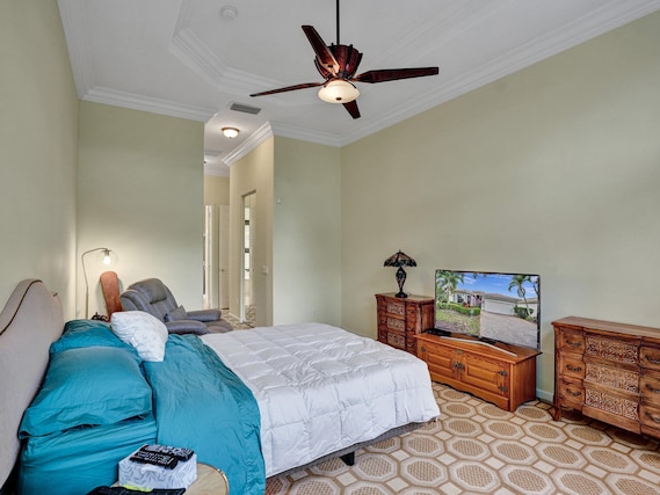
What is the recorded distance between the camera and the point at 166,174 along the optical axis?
4.61m

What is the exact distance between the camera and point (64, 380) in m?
1.52

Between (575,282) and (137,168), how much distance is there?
4.75m

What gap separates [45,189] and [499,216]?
369 cm

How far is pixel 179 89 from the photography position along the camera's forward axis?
417cm

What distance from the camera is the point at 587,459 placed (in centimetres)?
239

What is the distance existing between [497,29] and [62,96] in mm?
3556

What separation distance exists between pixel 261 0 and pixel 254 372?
9.01 ft

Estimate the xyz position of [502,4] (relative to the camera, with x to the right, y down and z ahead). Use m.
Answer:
(1.32, -1.86, 2.80)

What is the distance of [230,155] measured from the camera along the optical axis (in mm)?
6926

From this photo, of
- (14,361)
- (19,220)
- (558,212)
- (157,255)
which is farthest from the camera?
(157,255)

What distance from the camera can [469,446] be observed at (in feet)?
8.36

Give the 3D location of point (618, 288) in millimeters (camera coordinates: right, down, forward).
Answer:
(2214, 311, 2808)

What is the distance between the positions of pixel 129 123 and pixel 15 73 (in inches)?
123

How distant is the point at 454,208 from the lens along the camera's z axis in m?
4.09

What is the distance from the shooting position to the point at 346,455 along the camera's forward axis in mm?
2324

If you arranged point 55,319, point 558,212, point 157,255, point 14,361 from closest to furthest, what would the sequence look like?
point 14,361 < point 55,319 < point 558,212 < point 157,255

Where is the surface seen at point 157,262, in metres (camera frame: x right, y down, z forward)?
(-2.13, 0.19, 4.53)

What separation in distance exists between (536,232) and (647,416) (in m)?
1.57

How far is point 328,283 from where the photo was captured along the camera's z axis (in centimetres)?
586

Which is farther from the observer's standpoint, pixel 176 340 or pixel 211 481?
pixel 176 340

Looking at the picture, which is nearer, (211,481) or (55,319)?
(211,481)
